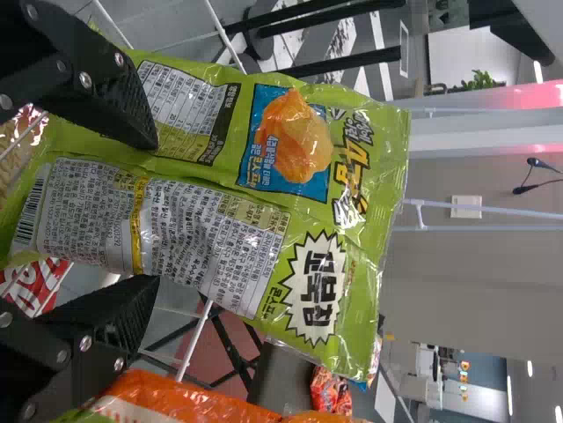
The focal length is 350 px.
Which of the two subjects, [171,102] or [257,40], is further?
[257,40]

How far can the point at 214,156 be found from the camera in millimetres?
186

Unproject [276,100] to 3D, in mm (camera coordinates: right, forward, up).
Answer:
(-5, 197, 62)

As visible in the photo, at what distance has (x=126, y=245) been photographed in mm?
170

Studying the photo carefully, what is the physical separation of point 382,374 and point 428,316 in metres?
4.627

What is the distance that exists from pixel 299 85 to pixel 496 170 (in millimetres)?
1610

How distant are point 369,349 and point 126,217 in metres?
0.141

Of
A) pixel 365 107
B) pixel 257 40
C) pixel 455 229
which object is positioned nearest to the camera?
pixel 365 107

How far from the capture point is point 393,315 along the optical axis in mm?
1714

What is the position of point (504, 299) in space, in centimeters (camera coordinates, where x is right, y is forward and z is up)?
(83.3, 130.7, -34.2)

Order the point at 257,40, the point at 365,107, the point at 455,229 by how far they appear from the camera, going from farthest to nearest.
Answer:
the point at 257,40
the point at 455,229
the point at 365,107

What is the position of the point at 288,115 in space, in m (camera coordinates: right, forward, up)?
(0.001, 0.193, 0.052)

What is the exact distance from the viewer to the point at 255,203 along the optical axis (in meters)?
0.175

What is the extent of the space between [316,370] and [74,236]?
101.3 cm

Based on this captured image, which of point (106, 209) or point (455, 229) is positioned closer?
point (106, 209)

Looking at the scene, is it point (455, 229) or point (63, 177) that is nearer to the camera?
point (63, 177)

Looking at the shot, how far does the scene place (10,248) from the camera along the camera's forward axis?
0.190m

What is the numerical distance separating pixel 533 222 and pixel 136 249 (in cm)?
144.1

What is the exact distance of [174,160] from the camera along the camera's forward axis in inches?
7.20

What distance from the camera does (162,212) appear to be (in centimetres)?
16.9

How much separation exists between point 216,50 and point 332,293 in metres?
1.907

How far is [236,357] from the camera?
108.4 centimetres

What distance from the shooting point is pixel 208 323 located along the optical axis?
5.852 ft
